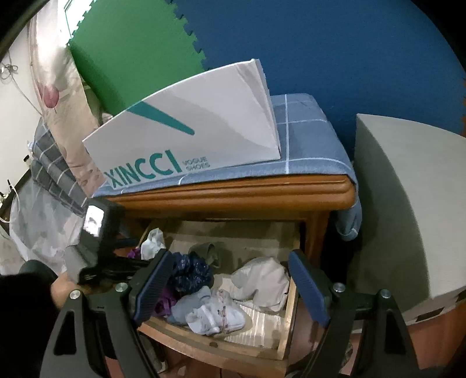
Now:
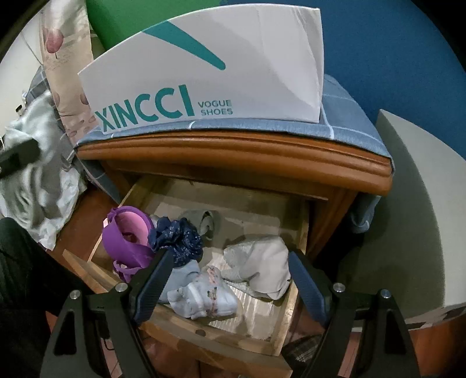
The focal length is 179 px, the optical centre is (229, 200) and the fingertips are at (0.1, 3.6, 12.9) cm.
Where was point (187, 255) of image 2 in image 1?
[198, 282]
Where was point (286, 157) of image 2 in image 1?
[254, 196]
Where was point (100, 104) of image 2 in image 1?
[107, 166]
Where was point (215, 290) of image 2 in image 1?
[224, 309]
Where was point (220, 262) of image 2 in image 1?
[229, 285]
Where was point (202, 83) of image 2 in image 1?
[181, 147]
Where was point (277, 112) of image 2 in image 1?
[243, 158]
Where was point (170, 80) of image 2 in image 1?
[157, 147]
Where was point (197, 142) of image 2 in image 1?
[186, 194]
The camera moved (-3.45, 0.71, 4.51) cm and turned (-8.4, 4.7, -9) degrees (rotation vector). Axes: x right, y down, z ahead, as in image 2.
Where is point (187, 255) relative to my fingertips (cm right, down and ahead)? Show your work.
In image 1: (198, 282)
Lens distortion: too large to triangulate
Depth: about 27.6 cm
Right of the camera: about -6.9 cm
Down from the camera: about 9.0 cm
From the fingertips = (right, down, depth) - fingertips = (-6.9, 9.0, 27.6) - (0.1, 3.6, 12.9) = (-7.0, 5.4, 14.7) cm
Between the fingers? no
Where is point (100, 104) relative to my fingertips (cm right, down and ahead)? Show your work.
In image 1: (107, 166)
Lens distortion: too large to triangulate
Depth: about 16.9 cm
Right of the camera: about -17.5 cm
Down from the camera: about -13.1 cm
From the fingertips = (right, down, depth) - fingertips = (-17.5, -13.1, 16.9) - (0.1, 3.6, 12.9) = (-17.6, -16.7, 4.0) cm
Between the fingers? no
